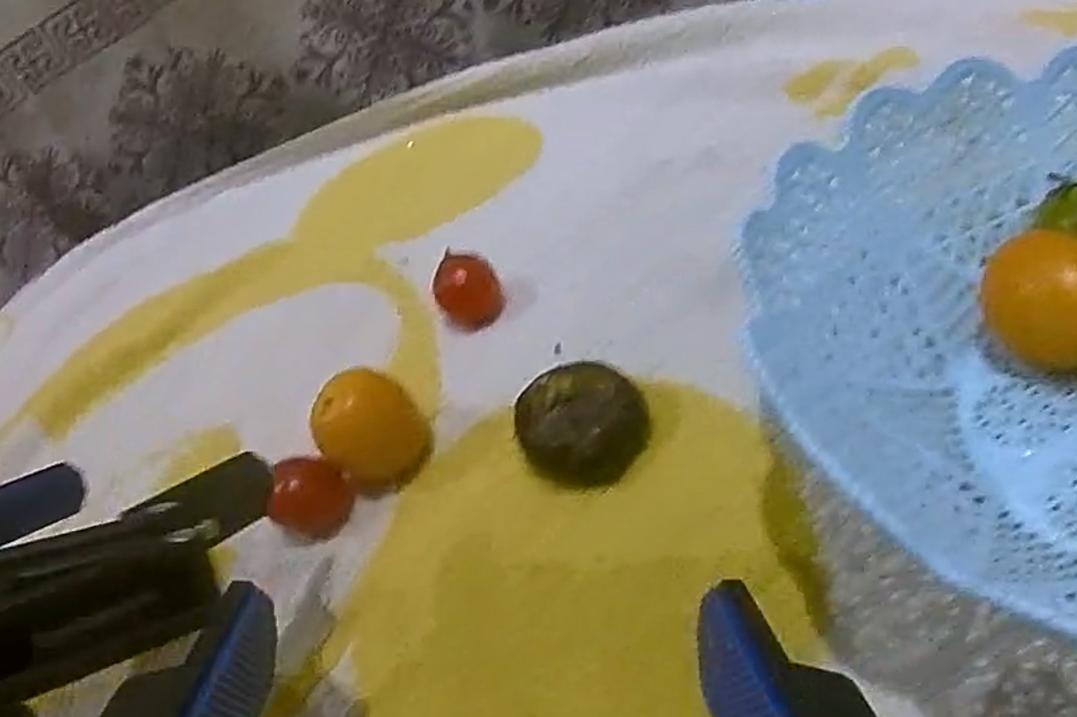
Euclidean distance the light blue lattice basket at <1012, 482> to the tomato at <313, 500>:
20.7 cm
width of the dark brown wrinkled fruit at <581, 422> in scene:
3.8 cm
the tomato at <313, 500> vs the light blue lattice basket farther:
the tomato
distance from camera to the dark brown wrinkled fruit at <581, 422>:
23.6 cm
